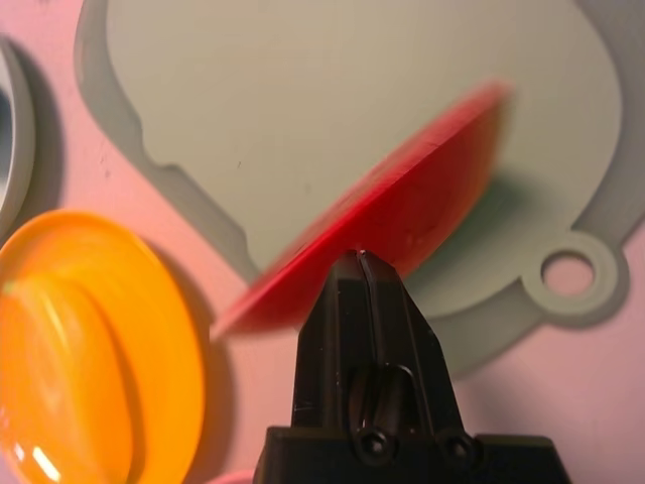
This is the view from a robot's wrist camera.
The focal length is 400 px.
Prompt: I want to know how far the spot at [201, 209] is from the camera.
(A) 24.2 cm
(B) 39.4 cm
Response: (A)

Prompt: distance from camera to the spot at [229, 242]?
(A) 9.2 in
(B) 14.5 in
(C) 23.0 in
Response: (A)

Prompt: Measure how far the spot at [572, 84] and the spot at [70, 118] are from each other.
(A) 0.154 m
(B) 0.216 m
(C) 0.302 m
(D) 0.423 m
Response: (C)

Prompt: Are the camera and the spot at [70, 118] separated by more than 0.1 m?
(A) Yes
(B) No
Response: (A)

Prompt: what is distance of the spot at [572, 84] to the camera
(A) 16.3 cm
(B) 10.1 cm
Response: (A)

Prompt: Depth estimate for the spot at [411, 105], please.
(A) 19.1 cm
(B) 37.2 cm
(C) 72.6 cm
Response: (A)

